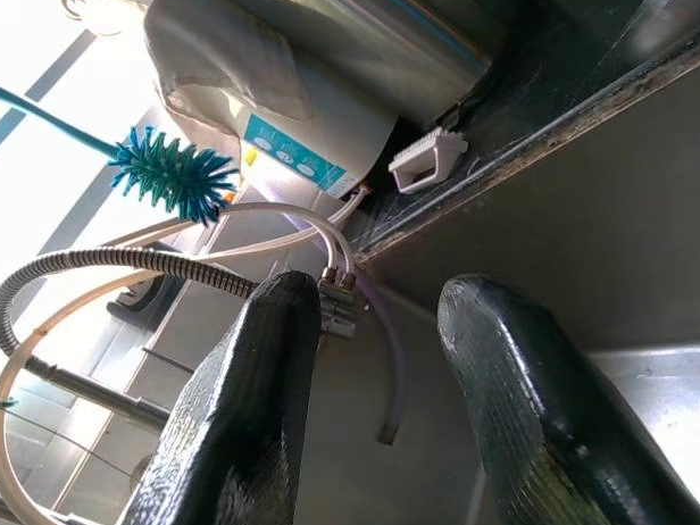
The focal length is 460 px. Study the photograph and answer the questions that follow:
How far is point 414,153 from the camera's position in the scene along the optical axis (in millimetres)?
352

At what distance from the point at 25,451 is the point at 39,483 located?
0.028 meters

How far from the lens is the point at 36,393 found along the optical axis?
0.381 meters

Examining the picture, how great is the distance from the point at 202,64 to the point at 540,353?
0.406 m

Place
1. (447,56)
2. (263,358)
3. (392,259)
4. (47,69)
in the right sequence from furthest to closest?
(47,69)
(392,259)
(447,56)
(263,358)

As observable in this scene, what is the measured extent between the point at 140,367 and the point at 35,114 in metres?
0.238

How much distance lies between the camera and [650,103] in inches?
7.85

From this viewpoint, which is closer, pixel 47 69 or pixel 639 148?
pixel 639 148

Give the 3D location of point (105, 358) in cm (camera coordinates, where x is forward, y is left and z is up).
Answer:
(43.1, 23.4, -9.2)

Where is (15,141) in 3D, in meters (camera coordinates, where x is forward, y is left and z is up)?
(0.480, 0.358, 0.129)

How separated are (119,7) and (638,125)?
0.434 metres

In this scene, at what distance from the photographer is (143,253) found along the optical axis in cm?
31.4

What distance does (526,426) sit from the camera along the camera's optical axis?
63 mm

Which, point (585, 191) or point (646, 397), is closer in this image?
point (585, 191)

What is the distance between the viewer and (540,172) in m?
0.260

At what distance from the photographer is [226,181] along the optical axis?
34.9 centimetres

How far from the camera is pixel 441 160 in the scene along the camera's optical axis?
1.068 feet

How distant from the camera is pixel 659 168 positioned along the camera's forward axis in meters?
0.225

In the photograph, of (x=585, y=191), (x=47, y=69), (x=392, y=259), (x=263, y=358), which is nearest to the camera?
(x=263, y=358)

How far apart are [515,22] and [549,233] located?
172mm

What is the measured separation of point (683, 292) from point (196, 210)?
34.4 cm

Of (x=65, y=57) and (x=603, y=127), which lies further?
(x=65, y=57)

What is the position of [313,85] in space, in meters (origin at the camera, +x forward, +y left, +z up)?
(0.404, 0.033, 0.158)
